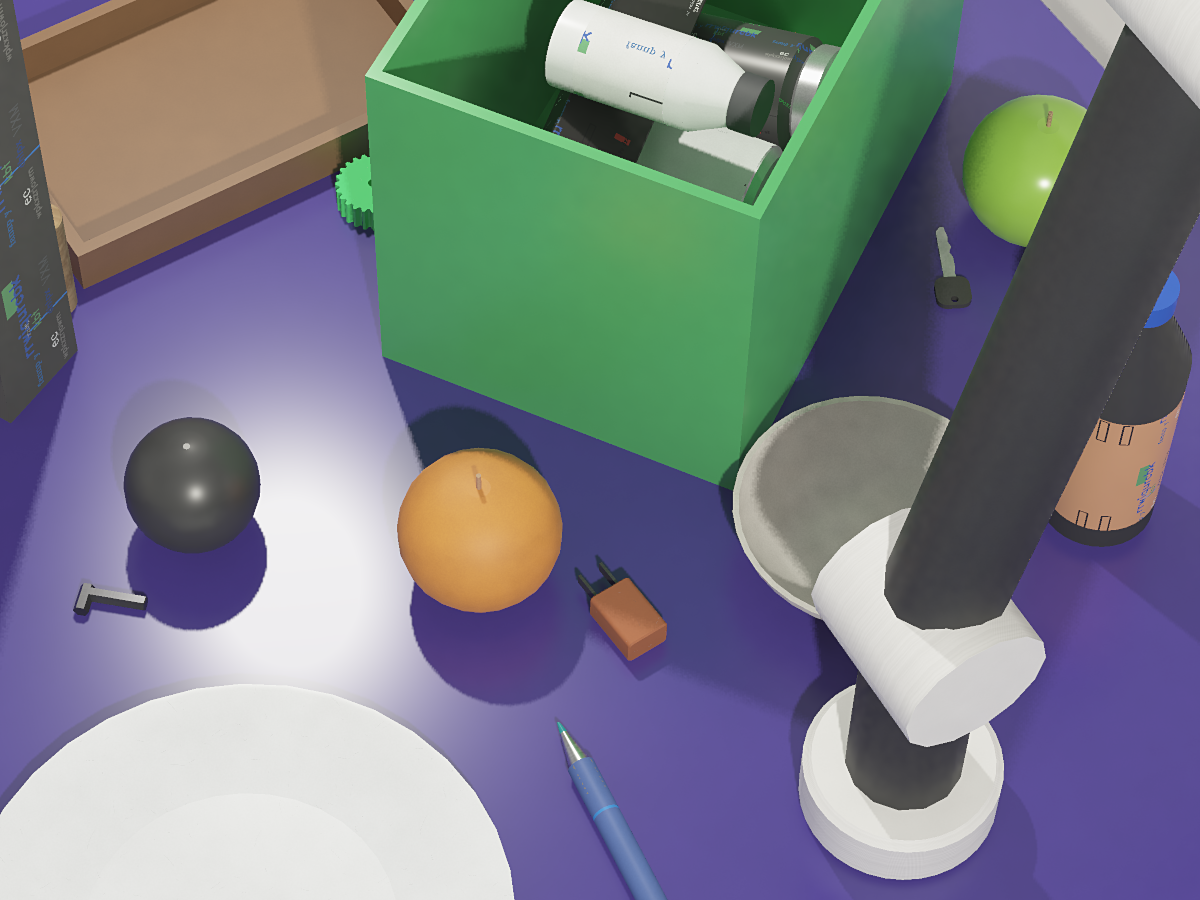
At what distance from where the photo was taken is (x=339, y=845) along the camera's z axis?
159.7 cm

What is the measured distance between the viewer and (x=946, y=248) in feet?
5.930

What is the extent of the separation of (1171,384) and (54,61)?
65.2 centimetres

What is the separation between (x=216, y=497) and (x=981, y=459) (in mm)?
432

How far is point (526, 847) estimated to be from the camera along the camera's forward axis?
160.2 centimetres

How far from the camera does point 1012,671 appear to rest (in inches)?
58.27

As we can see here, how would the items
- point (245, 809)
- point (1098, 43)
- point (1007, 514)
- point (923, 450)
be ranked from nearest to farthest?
point (1007, 514) < point (245, 809) < point (923, 450) < point (1098, 43)

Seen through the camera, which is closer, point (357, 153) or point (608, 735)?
point (608, 735)

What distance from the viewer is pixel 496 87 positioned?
1.762 m

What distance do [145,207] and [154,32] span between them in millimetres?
124

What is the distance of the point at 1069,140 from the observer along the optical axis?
1.760m

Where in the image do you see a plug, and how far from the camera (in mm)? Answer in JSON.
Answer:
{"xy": [625, 615], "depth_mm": 1658}

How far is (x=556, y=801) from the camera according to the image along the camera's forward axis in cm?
161.7

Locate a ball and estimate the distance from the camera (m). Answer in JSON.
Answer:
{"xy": [192, 485], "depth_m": 1.643}

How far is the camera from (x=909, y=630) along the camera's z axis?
57.48 inches

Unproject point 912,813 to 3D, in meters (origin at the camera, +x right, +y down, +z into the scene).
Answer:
(0.145, 0.168, 1.576)

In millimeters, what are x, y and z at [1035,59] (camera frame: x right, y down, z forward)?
(242, -217, 1888)

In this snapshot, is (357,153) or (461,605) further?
(357,153)

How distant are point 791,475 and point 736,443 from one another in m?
0.040
